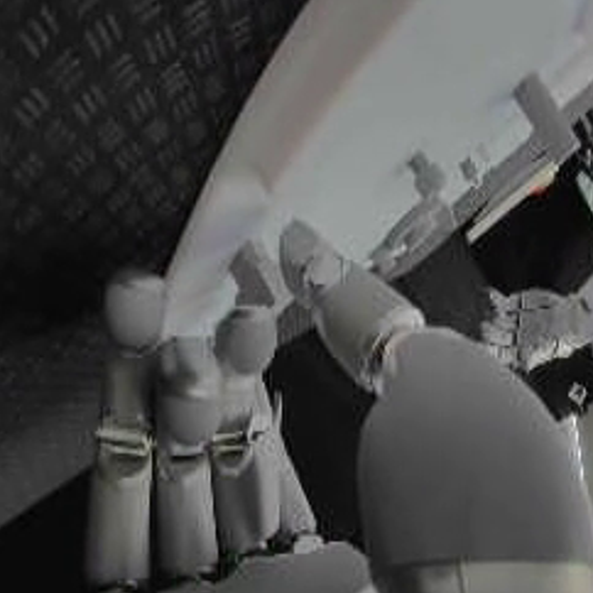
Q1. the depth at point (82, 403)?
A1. Around 0.149 m.

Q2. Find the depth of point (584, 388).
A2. Around 2.013 m.

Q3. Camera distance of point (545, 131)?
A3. Around 0.122 m.

